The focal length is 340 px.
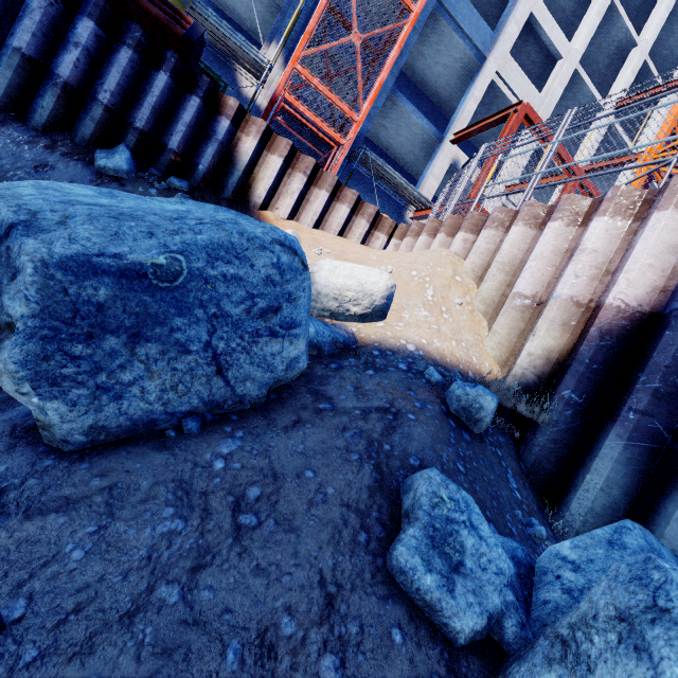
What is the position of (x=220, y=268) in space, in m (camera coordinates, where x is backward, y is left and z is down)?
(-1.52, 0.53, -0.32)

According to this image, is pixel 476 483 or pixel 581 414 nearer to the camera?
pixel 476 483

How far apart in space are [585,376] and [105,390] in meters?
3.40

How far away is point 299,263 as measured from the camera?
1.81 m

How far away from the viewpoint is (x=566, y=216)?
3752 mm

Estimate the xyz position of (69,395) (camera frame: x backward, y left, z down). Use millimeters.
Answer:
(-1265, 1006, 211)

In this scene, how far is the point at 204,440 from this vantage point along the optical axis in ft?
5.02

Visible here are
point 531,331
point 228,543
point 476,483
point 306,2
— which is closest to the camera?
point 228,543

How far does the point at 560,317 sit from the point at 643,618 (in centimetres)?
304

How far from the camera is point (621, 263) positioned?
3.10m

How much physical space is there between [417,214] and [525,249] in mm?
12288

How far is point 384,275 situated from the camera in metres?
3.23

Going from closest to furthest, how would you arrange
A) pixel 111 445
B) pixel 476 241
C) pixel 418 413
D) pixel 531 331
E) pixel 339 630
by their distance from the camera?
pixel 339 630 < pixel 111 445 < pixel 418 413 < pixel 531 331 < pixel 476 241

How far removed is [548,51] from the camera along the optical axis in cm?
1777

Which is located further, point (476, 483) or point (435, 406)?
point (435, 406)

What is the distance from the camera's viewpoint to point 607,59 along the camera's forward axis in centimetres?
2050

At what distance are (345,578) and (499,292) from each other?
384cm

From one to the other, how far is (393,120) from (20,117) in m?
15.2

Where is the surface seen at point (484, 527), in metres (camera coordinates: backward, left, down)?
(-1.31, -0.56, 0.73)

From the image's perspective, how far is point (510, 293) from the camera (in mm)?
3885

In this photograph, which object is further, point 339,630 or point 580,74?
point 580,74

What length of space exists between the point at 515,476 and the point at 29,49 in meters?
7.61

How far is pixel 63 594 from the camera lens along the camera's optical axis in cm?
96
